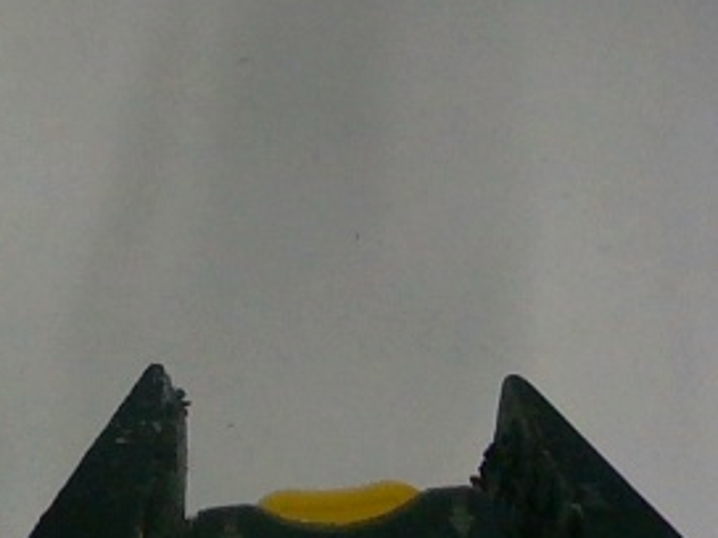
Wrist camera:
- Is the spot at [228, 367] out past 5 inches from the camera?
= yes
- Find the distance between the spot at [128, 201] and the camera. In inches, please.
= 10.4
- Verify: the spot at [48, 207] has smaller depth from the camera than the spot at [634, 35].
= yes
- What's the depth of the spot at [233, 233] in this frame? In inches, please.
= 10.4
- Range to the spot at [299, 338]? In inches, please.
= 10.0
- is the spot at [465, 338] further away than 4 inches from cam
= yes
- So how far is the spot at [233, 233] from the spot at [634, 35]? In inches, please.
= 5.3
